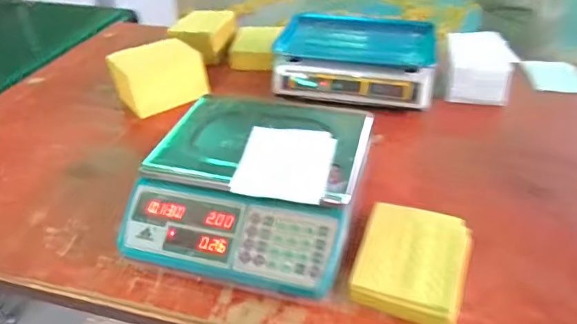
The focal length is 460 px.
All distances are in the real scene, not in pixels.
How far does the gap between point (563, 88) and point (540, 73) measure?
6.0 cm

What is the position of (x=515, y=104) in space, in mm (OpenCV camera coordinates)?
(463, -117, 937)

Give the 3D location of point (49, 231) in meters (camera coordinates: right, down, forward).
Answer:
(-0.354, 0.103, 0.681)

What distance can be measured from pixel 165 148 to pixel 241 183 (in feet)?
0.530

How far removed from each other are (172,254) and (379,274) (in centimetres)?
26.6

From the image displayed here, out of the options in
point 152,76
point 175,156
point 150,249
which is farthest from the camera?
point 152,76

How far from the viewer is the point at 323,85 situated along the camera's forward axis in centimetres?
92.0

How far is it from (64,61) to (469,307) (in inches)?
42.41

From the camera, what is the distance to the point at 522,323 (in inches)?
21.13

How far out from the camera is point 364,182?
72.6cm

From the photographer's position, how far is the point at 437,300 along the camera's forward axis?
53.8cm

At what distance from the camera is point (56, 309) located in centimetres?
154.5

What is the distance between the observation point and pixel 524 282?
58.4 cm

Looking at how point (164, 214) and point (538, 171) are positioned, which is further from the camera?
point (538, 171)

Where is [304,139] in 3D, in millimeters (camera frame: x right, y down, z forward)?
(23, -32, 660)

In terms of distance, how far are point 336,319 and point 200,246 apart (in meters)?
0.193

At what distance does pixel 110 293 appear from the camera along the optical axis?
23.31 inches

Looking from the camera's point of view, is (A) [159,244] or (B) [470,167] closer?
(A) [159,244]

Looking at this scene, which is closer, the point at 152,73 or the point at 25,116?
the point at 152,73

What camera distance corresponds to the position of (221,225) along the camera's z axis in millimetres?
598

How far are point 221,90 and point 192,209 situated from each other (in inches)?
19.48

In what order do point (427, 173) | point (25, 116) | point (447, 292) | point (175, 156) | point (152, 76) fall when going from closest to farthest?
point (447, 292) → point (175, 156) → point (427, 173) → point (152, 76) → point (25, 116)

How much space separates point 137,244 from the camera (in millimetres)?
605
